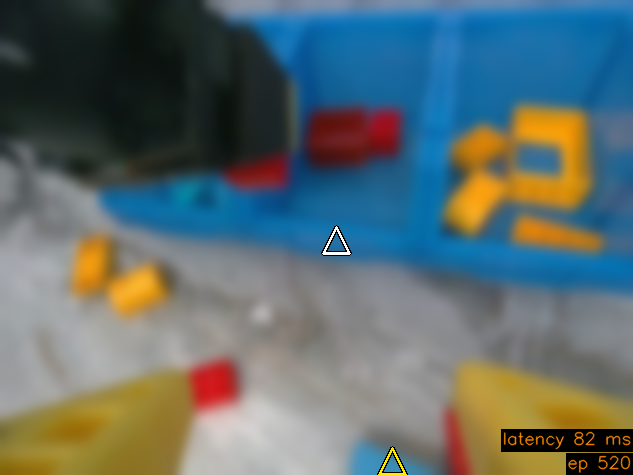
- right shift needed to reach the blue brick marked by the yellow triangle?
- yes
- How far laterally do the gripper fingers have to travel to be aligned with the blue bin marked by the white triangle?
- right: 0.015 m
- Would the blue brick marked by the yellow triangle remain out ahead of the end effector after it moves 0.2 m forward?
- no
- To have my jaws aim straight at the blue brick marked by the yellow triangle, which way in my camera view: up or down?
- down
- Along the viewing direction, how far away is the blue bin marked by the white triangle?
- about 0.319 m
